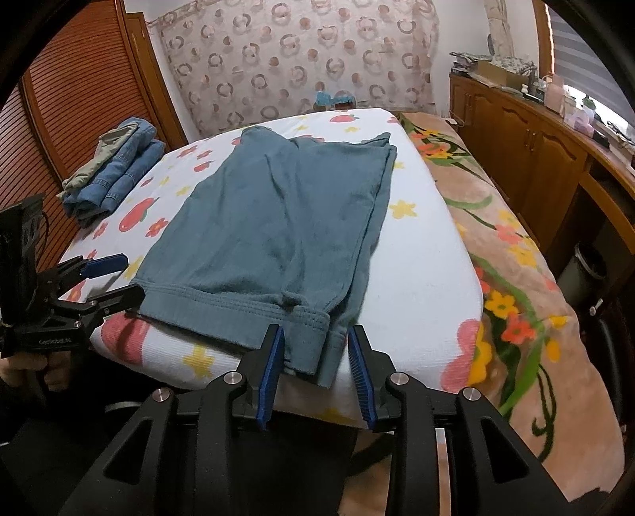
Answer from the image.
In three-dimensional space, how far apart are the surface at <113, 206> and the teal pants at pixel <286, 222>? 39.7 cm
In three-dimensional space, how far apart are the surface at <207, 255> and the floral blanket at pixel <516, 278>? 52.0 cm
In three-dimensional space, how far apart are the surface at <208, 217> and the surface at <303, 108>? 210.2 cm
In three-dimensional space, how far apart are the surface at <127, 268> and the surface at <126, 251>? 4.4 cm
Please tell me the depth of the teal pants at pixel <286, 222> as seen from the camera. 20.8 cm
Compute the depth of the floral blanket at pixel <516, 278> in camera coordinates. 38.3 cm
